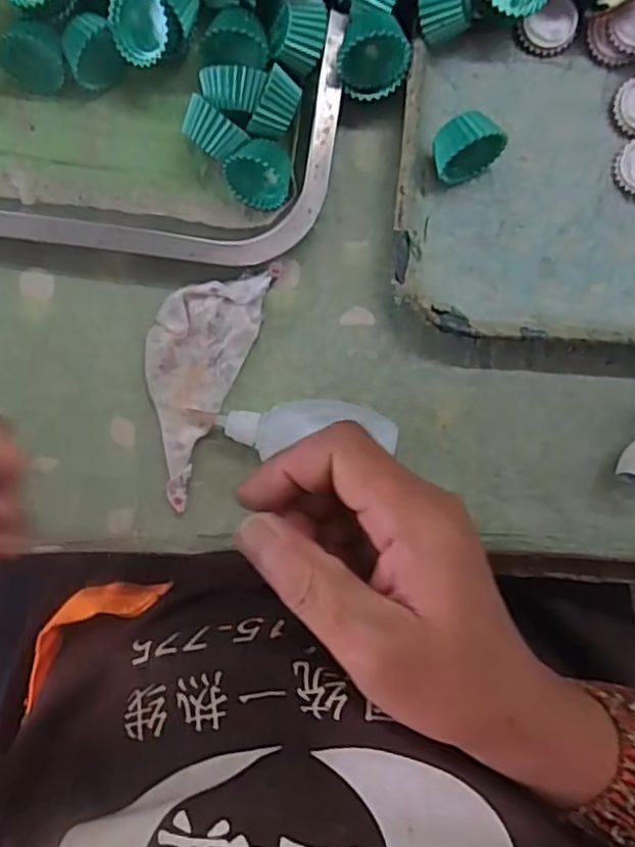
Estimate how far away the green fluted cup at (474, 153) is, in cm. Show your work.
Edges: (437, 180), (495, 122)
True size ≈ 3.8 cm
Size in the image = √((495 - 437)² + (180 - 122)²) = 82 px
Focal length ≈ 650 px
Depth = focal length · true size / size in the image = 650 · 3.8 / 82 = 30.1 cm
